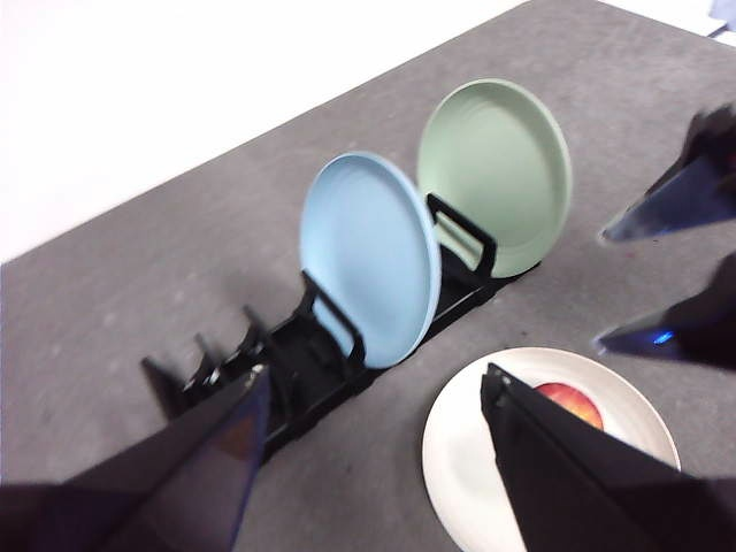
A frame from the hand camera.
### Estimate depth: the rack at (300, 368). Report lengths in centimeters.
~53.3 centimeters

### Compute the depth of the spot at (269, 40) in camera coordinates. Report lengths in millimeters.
~769 millimeters

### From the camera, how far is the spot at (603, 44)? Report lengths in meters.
~0.871 meters

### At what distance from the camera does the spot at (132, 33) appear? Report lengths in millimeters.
~655 millimeters

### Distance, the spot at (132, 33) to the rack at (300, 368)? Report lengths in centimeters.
~47.3 centimeters

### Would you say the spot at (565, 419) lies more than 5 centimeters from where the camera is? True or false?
True

